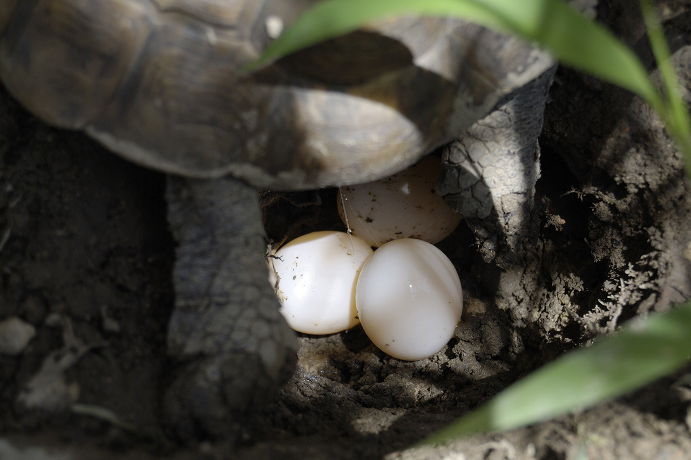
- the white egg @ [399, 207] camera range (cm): 17
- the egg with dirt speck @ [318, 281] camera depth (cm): 16
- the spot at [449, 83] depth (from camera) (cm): 12
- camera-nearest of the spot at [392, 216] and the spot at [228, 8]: spot at [228, 8]
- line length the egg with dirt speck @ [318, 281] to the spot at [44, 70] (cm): 9
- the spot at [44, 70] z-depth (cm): 11
